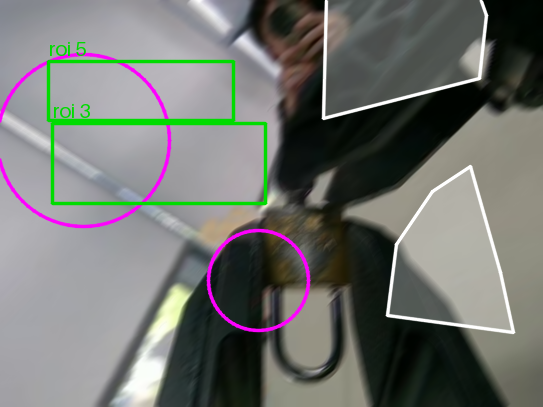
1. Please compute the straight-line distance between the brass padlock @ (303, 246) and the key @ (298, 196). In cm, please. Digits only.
2.2
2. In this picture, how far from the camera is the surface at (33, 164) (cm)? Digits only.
83.0
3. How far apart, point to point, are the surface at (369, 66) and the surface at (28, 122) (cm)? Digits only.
105.6
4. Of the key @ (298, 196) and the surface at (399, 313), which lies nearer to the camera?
surface at (399, 313)
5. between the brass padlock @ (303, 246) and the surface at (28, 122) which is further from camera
surface at (28, 122)
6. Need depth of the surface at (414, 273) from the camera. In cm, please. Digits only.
6.9
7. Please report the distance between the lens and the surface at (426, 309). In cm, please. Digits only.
6.2
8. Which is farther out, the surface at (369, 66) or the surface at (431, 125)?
surface at (431, 125)
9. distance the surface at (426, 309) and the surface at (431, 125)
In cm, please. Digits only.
5.8
